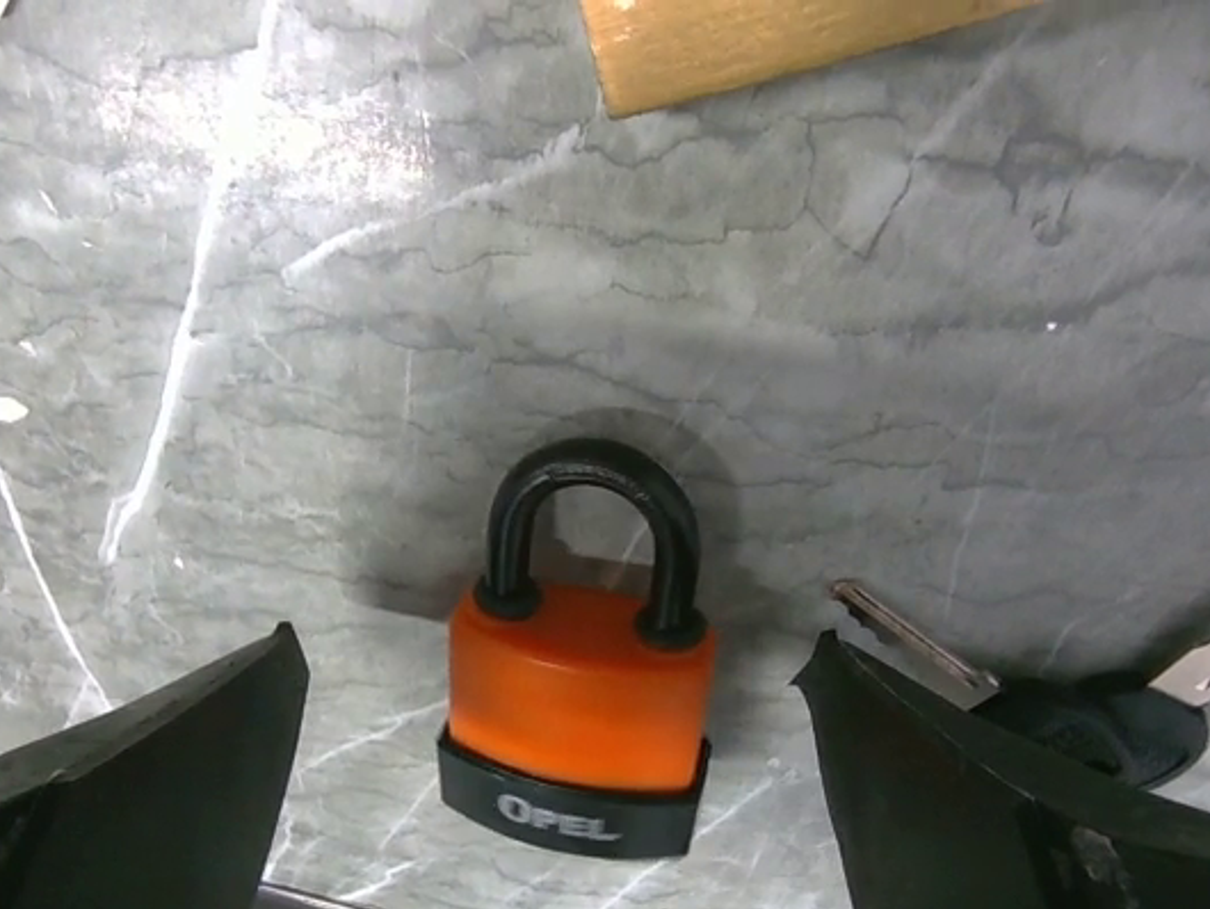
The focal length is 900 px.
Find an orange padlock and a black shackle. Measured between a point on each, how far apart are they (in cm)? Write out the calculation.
Orange padlock: pixel (571, 747), depth ≈ 14.2 cm
Black shackle: pixel (581, 462), depth ≈ 12.9 cm
Gap across the image ≈ 4.4 cm
Depth gap = 14.2 - 12.9 = 1.3 cm
Total distance = sqrt(gap across the image^2 + depth gap^2) = sqrt(4.4^2 + 1.3^2) = 4.6 cm
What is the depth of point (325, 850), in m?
0.217
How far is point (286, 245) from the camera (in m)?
0.123
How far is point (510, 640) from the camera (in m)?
0.137
